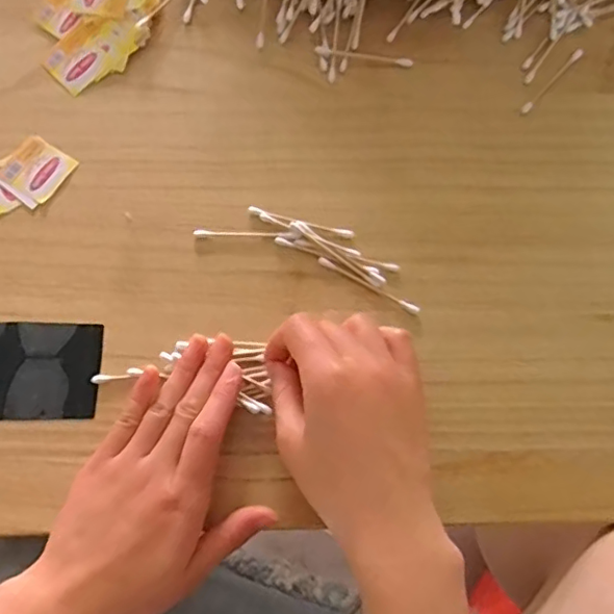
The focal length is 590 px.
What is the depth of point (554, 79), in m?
0.428
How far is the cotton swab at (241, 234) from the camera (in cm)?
39.5
